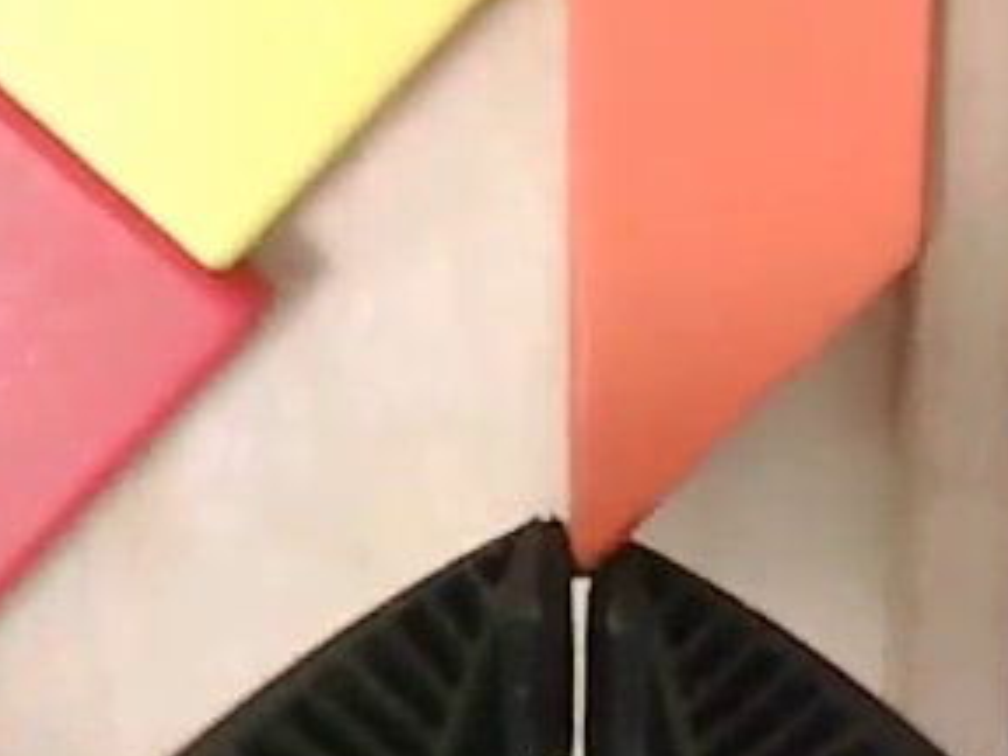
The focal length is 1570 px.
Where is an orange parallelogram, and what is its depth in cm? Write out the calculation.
Location: (743, 12)
Opposite edges: (567, 40), (938, 53)
Span in the image = sqrt((938 - 567)**2 + (53 - 40)**2) = 371 px
True span ~ 2.7 cm
Distance from the camera = focal length * true span / span in the image = 1570 * 2.7 / 371 = 11.4 cm
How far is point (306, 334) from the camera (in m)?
0.125
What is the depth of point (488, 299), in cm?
12.5
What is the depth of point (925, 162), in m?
0.116
